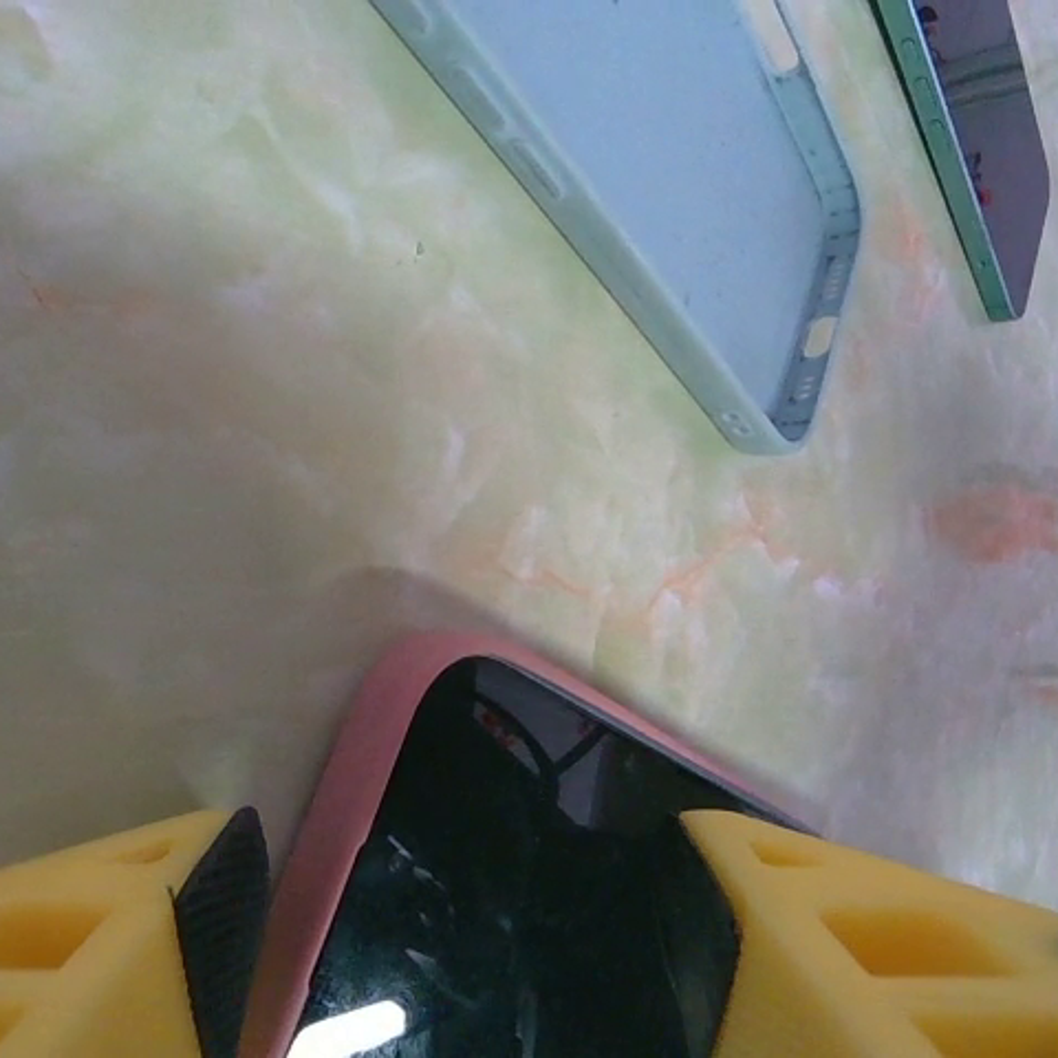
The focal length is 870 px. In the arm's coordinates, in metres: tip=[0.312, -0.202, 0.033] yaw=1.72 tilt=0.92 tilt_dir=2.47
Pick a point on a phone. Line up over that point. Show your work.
Phone: at (959, 65)
Going straight down, the gripper lands at: (404, 783)
Error right in the picture ≈ 0.194 m
Error up in the picture ≈ 0.172 m
Picture right, in the arm's axes = (cos(yaw), sin(yaw)) = (cos(1.72), sin(1.72)) = (-0.149, 0.989)
Picture up, in the arm's axes = (-sin(yaw), cos(yaw)) = (-0.989, -0.149)
Move = error right * picture right + error up * picture up = 0.194 * (-0.149, 0.989) + 0.172 * (-0.989, -0.149) = (-0.199, 0.166) m
Goal = tip + move = (0.312, -0.202) + (-0.199, 0.166) = (0.113, -0.036) m
Distance to move = sqrt((-0.199)^2 + 0.166^2) = 0.259 m
Lined up before the move (within 0.02 m)? 0.259 >= 0.02, so no
